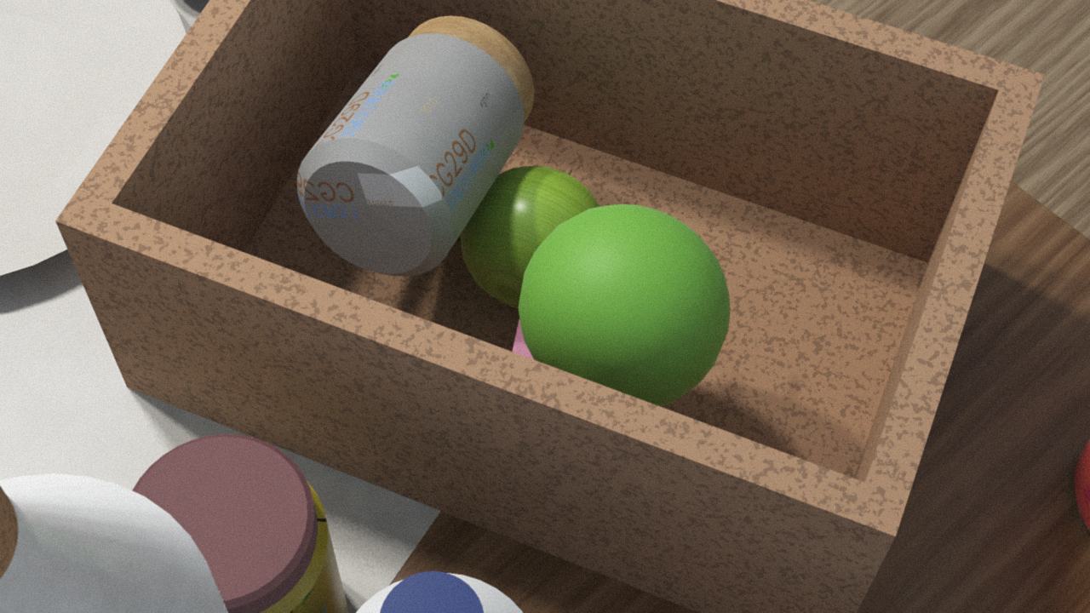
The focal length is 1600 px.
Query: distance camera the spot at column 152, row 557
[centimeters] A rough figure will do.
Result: 35
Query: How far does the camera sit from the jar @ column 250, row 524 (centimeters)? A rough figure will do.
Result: 51
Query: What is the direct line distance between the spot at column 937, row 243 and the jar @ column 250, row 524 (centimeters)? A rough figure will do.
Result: 31
